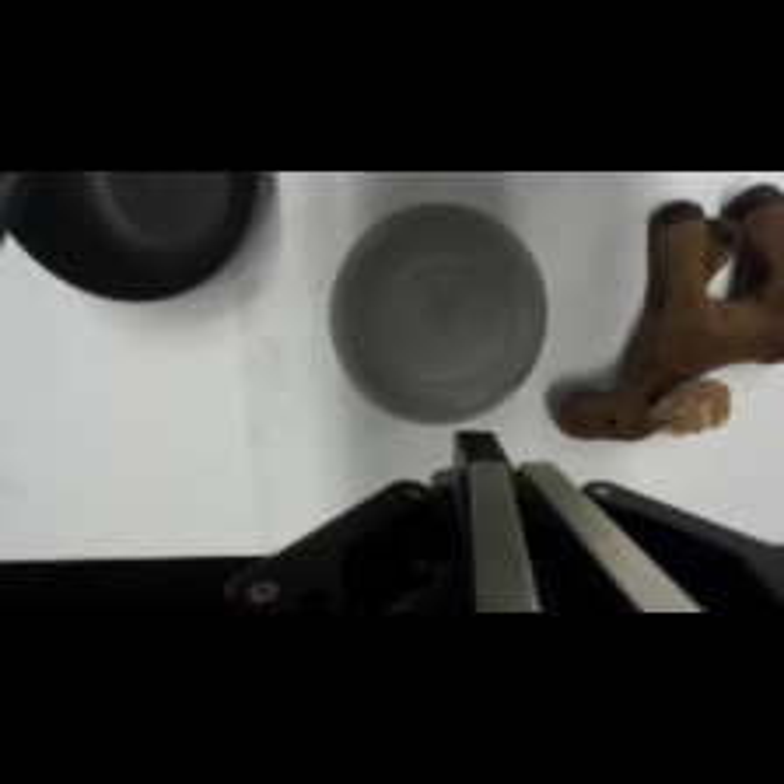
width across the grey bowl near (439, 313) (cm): 16.0
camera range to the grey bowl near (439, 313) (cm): 28.9
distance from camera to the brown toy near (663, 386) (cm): 31.9
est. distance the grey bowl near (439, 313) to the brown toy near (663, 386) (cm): 18.1
